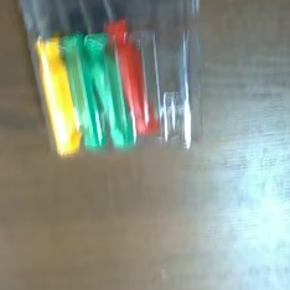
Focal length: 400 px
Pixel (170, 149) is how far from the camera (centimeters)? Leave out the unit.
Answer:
21.4
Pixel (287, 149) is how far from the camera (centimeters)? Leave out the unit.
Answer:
21.6
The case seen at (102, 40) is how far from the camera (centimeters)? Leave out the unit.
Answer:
17.4
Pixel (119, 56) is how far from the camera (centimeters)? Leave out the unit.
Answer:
17.9
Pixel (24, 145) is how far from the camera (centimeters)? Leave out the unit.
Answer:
21.2
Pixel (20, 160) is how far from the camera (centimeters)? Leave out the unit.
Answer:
21.6
